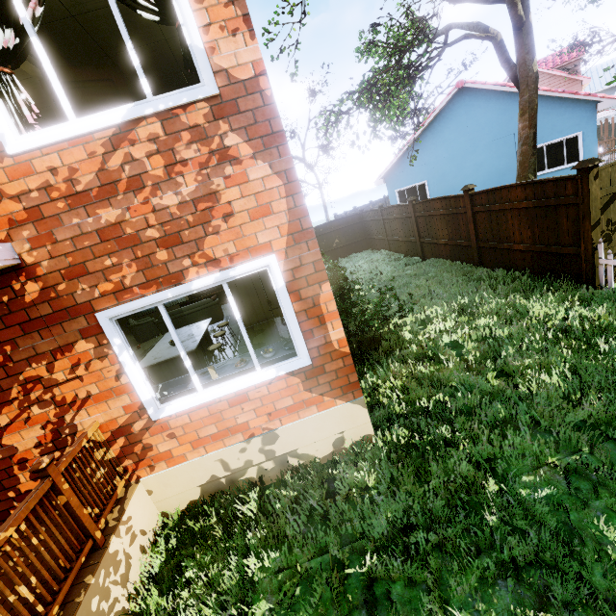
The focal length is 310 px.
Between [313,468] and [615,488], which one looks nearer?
[615,488]

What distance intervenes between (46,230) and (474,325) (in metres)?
6.71

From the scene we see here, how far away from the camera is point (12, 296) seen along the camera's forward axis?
3.13m

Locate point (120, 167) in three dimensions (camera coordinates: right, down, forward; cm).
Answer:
(-182, -136, 300)

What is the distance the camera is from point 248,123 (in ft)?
10.1

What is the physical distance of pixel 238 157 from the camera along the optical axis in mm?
3127

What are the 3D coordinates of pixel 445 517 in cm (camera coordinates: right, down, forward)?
(132, 201, 296)

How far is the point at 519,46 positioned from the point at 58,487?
12655 millimetres

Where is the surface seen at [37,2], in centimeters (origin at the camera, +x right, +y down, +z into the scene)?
(-240, -270, 272)

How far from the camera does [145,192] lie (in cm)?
308

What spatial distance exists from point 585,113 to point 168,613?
2113 centimetres

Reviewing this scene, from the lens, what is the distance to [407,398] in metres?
4.62

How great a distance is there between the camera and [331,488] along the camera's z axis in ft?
12.4

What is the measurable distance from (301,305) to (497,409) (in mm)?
2886

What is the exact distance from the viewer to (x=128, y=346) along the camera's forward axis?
343 cm

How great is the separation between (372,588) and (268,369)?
225 centimetres

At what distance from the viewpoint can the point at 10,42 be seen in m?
2.73

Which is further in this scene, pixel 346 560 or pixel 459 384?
pixel 459 384

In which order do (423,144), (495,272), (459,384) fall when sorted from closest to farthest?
1. (459,384)
2. (495,272)
3. (423,144)

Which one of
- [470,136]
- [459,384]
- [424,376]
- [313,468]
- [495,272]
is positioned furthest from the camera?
[470,136]

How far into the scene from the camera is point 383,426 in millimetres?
4227

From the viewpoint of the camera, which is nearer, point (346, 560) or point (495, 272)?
point (346, 560)

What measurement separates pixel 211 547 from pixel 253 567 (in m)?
0.59
